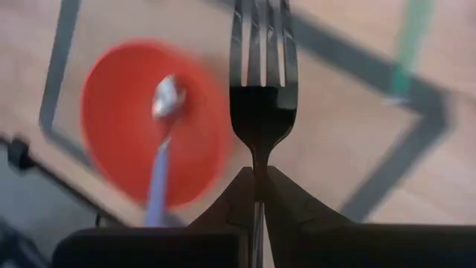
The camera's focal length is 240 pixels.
- If the arm picks up objects in order from the right of the image to the left, which does it grab first, the spoon at 158,179 or the black fork at 260,67?
= the black fork
- A robot must accept the correct claim about distance to the camera. Which does it accept: the black fork at 260,67 is nearer or the spoon at 158,179 is nearer?
= the black fork is nearer
- Going left to right through the image, is the spoon at 158,179 the first of the spoon at 158,179 and the black fork at 260,67 you would count?
= yes
- Does the black fork at 260,67 miss out on being the more distant of it and the spoon at 158,179 from the lens?
= yes
